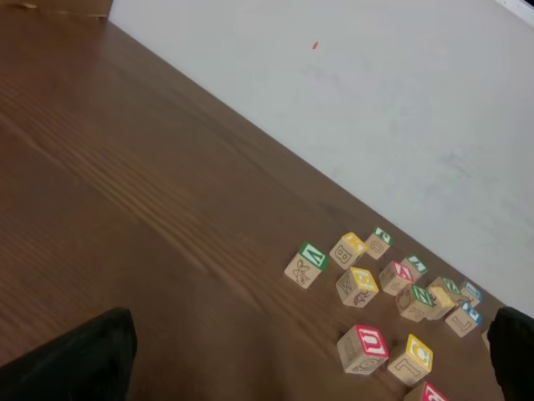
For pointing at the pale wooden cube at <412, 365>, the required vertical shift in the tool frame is down.
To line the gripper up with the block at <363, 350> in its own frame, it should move 0.047 m right and 0.180 m down.
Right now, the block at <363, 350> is 0.240 m from the gripper tips.
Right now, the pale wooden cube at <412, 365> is 0.290 m from the gripper tips.
